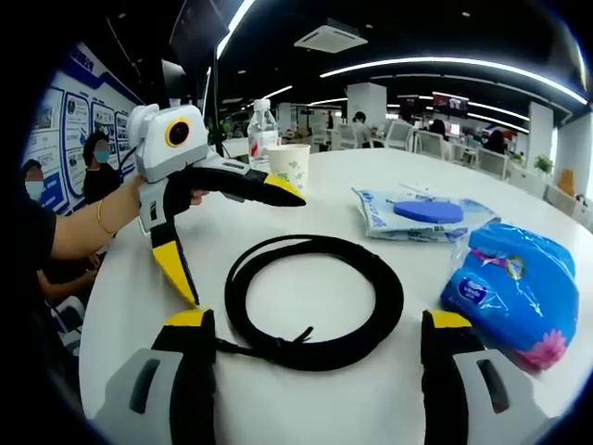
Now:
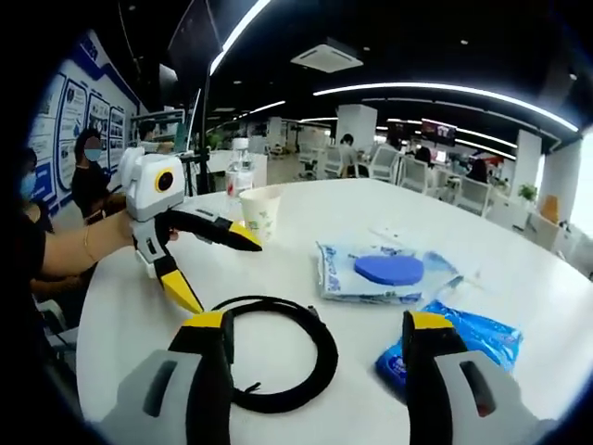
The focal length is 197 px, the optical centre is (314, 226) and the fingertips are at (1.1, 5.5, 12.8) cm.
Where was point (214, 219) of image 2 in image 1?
[245, 171]
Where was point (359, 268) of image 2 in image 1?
[400, 209]
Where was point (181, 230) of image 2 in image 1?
[206, 191]
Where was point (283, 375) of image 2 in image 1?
[339, 317]
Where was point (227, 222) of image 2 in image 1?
[261, 174]
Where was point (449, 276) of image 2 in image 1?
[488, 216]
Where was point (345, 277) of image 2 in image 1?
[387, 217]
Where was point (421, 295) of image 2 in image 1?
[467, 230]
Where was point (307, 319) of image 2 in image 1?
[357, 255]
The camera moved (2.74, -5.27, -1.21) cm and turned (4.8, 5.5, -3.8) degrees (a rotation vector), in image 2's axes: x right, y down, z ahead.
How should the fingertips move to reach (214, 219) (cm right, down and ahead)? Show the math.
Same point in image 1: (245, 171)
Lens distortion: too large to triangulate
Estimated depth: about 21.6 cm
Right of the camera: about -12.1 cm
Down from the camera: about -0.9 cm
From the fingertips = (right, down, depth) - fingertips = (-12.1, -0.9, 21.6) - (1.1, 5.5, 12.8) = (-13.2, -6.4, 8.8) cm
Between the fingers? no
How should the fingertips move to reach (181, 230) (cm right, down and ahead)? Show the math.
Same point in image 1: (206, 191)
Lens distortion: too large to triangulate
Estimated depth: about 20.9 cm
Right of the camera: about -17.1 cm
Down from the camera: about 0.5 cm
From the fingertips = (right, down, depth) - fingertips = (-17.1, 0.5, 20.9) - (1.1, 5.5, 12.8) = (-18.2, -5.0, 8.1) cm
Between the fingers? no
